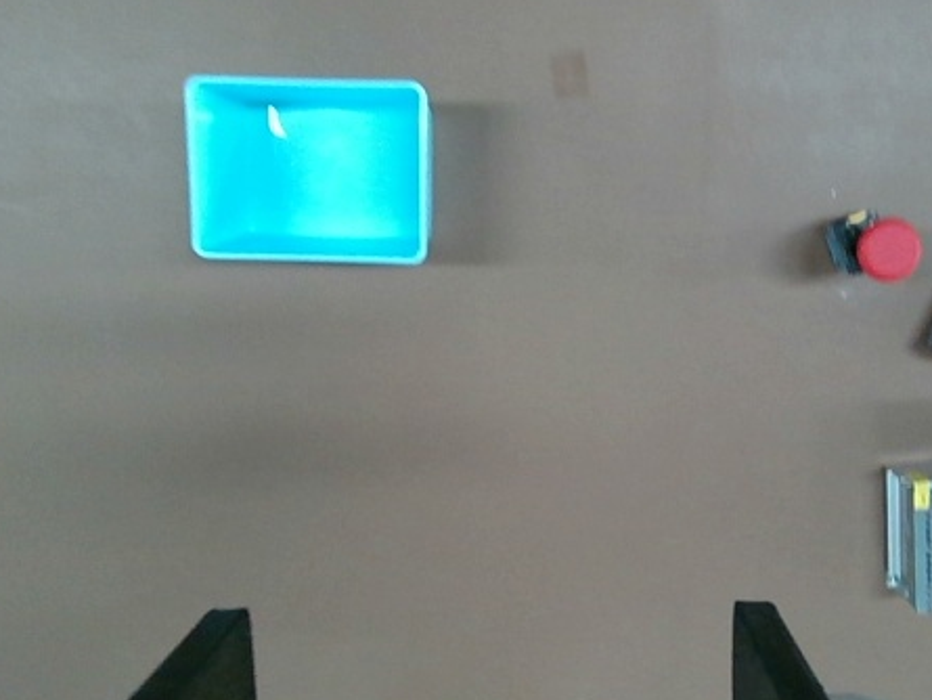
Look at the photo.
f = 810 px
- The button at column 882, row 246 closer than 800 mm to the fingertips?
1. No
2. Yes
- 2
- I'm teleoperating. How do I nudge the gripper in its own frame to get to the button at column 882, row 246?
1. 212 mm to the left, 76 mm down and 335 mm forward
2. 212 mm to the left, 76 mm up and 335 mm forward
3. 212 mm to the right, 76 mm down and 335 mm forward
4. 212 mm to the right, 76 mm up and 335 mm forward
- 4
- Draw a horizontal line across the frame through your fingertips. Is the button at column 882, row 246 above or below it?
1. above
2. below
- 1
